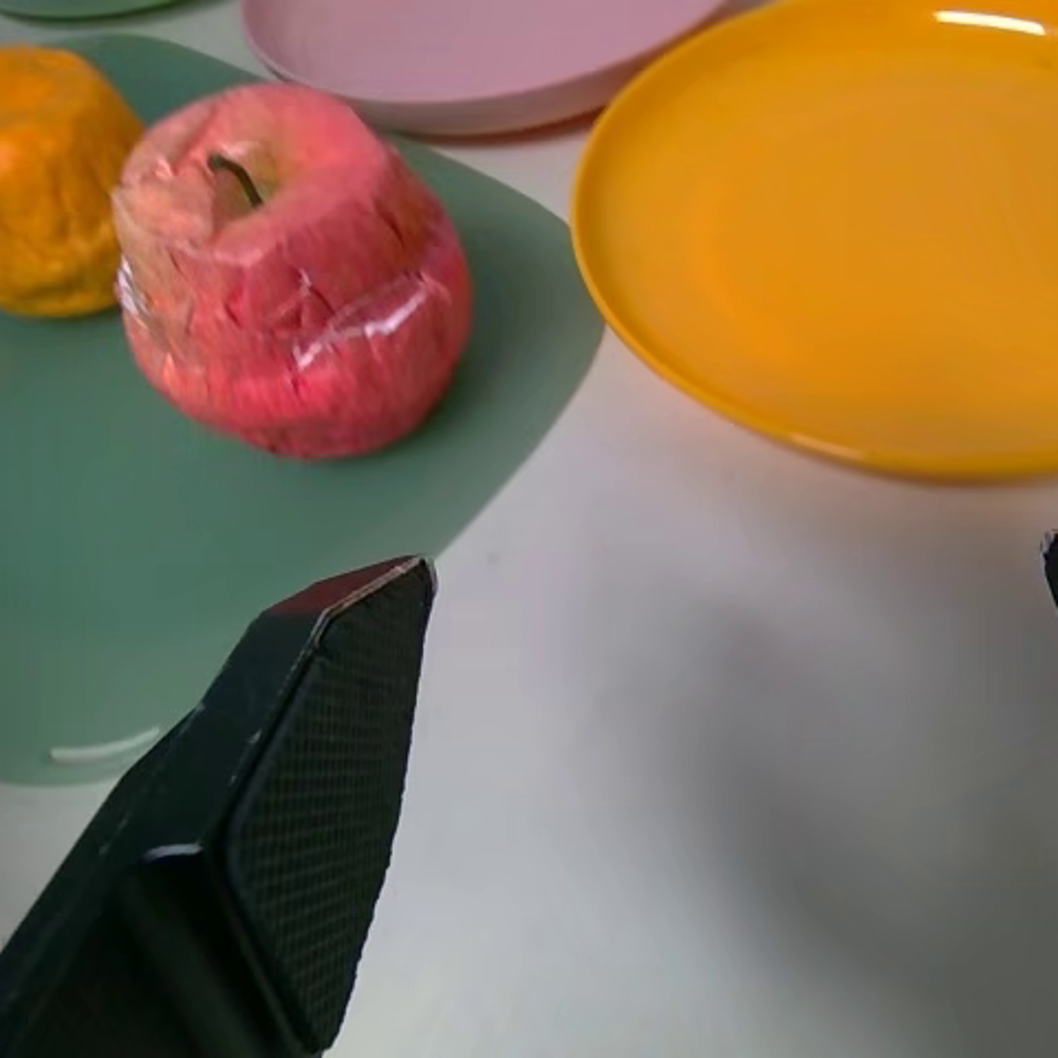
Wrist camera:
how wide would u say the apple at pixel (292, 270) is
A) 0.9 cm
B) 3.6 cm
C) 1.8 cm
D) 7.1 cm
D
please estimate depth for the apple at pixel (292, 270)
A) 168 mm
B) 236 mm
A
